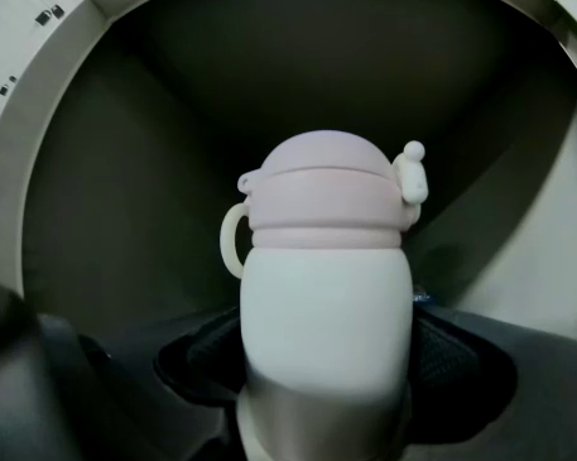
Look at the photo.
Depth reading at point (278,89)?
I'd say 6 inches.
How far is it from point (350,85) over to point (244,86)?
About 4 inches, straight-line.
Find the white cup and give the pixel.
(325,272)
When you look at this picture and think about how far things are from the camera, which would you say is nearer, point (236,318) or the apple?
I don't see an apple.
